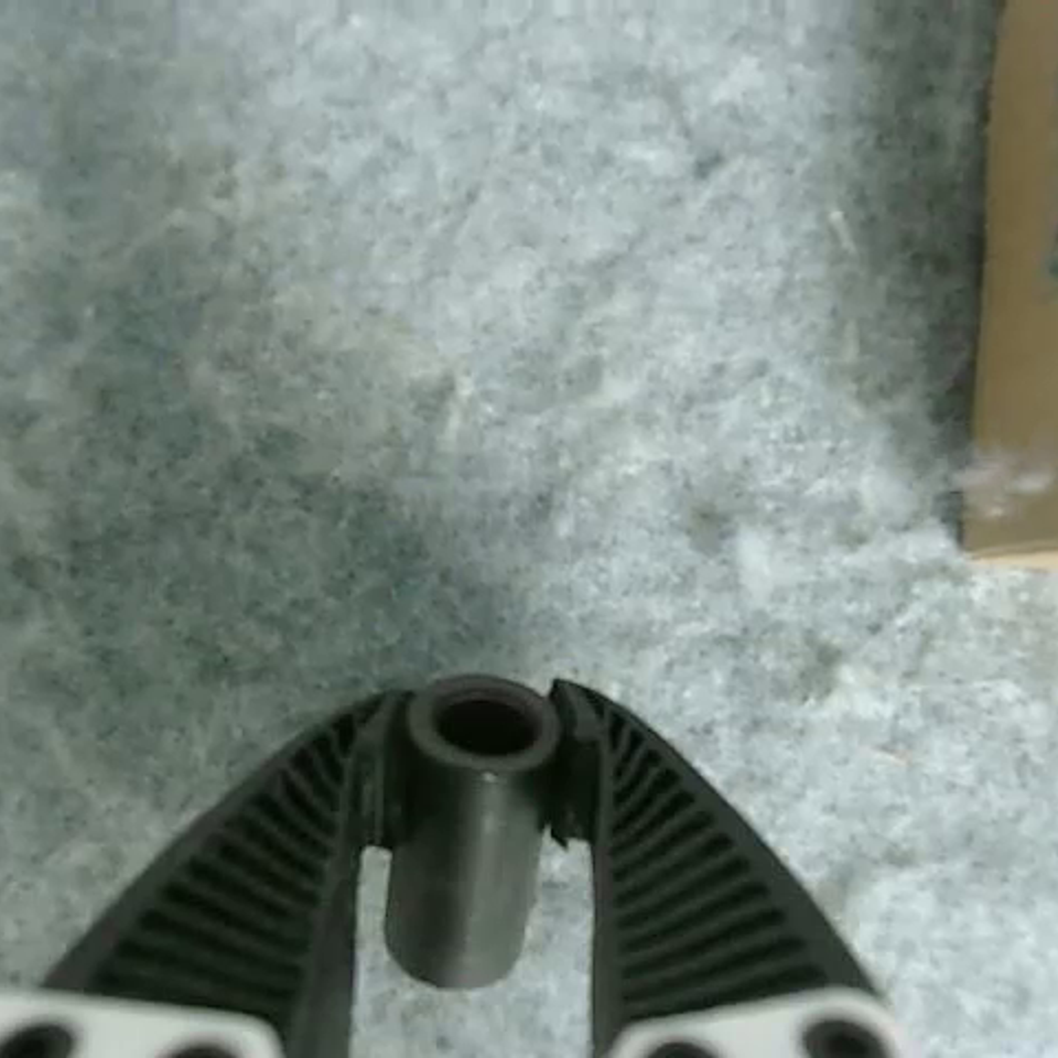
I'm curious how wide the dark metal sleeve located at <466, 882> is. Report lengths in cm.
Around 1.6 centimeters.
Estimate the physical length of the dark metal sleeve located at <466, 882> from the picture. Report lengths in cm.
Around 3.8 centimeters.
